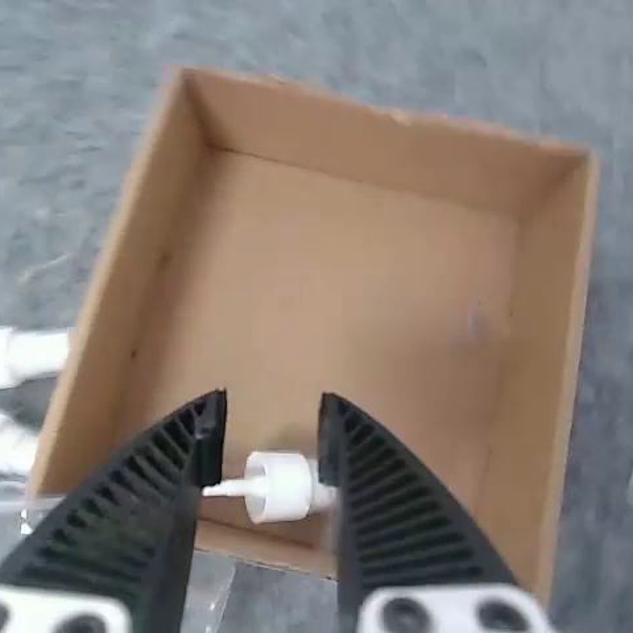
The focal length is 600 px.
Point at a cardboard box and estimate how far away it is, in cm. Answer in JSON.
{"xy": [311, 243], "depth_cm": 25.8}
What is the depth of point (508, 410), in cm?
22.6
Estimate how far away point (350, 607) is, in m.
0.081
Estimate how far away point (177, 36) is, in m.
0.286
